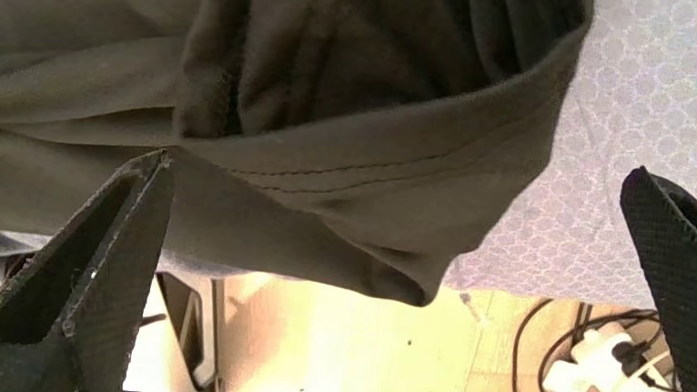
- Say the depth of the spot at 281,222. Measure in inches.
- About 7.0 inches
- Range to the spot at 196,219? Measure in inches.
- About 6.7 inches
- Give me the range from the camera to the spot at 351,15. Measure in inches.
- About 5.9 inches
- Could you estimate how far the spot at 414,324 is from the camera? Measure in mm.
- About 888 millimetres
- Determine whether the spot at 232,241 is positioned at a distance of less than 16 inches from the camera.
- Yes
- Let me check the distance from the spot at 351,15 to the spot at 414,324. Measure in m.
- About 0.782 metres
